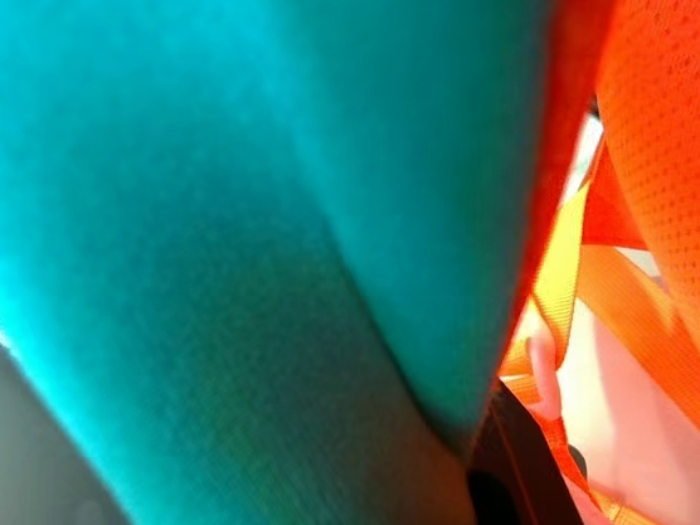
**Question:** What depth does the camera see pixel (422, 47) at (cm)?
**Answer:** 4.9 cm

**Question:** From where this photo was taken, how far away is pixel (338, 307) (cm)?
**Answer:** 5.4 cm

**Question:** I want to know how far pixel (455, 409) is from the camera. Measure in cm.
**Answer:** 6.0 cm

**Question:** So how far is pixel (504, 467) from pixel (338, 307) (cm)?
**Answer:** 3.2 cm

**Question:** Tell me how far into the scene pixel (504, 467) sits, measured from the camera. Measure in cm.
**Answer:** 6.4 cm

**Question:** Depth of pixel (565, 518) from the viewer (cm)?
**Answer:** 6.2 cm

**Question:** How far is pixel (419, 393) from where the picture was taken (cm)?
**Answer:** 5.8 cm

